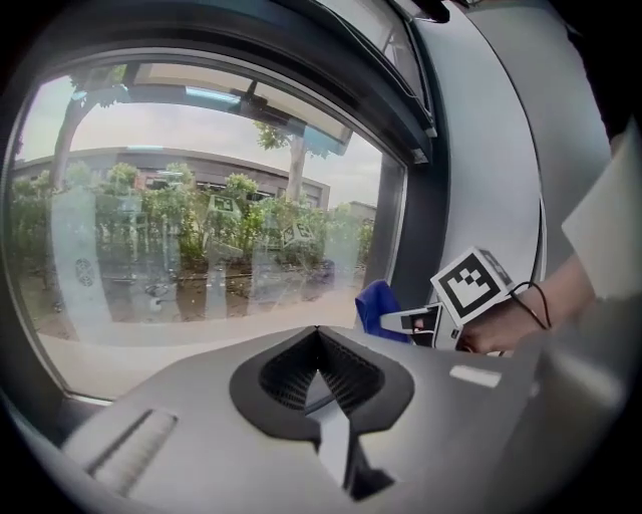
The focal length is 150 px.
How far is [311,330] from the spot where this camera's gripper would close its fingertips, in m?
0.018

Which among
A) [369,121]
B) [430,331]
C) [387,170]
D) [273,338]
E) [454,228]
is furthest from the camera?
[387,170]

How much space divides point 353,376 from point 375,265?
0.426m

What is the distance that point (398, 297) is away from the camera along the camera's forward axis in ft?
1.384

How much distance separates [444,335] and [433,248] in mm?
289

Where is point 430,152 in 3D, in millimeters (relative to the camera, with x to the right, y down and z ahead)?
(301, -281, 308)

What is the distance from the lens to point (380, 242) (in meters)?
0.441

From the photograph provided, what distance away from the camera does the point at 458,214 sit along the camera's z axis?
307 millimetres

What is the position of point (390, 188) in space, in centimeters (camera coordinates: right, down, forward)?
(21.1, -20.1, 40.5)

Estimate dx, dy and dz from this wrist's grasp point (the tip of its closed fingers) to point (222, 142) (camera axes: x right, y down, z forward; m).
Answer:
(-0.163, -0.235, 0.073)

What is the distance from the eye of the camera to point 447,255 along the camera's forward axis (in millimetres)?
337

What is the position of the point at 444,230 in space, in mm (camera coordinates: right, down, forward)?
(329, -67, 329)

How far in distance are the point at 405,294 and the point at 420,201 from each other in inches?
10.64

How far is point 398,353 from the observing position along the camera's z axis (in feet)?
0.208

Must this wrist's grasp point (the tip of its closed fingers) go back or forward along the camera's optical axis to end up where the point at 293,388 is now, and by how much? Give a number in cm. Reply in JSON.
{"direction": "back", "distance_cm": 3.6}

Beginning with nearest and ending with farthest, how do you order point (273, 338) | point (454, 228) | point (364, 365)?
point (364, 365) → point (273, 338) → point (454, 228)

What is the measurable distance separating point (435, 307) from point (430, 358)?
0.132 m

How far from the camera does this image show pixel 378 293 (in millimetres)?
246

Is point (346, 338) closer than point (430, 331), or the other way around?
point (346, 338)

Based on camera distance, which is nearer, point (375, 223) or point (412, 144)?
point (412, 144)

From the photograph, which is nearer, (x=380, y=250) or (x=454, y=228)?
(x=454, y=228)

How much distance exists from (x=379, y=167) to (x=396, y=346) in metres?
0.437

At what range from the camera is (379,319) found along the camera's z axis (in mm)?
237

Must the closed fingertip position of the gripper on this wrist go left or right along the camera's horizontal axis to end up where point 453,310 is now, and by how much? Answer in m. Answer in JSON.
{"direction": "right", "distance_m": 0.132}

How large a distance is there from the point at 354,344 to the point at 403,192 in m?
0.455

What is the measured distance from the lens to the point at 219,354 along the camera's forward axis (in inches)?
2.40

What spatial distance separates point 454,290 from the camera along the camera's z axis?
0.422ft
